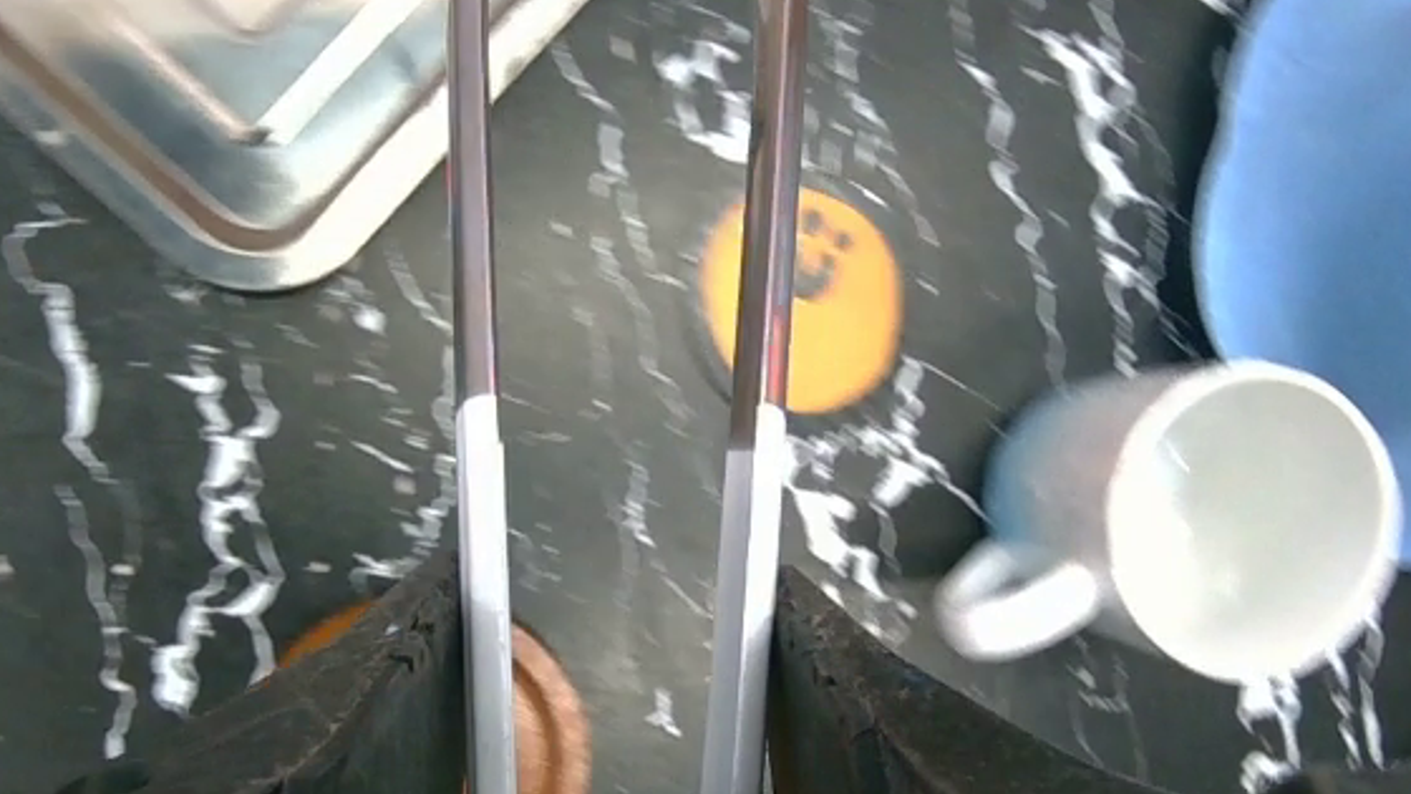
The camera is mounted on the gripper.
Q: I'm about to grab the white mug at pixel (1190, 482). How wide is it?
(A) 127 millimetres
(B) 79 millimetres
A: (B) 79 millimetres
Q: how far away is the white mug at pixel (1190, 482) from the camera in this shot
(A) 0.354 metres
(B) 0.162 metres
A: (A) 0.354 metres
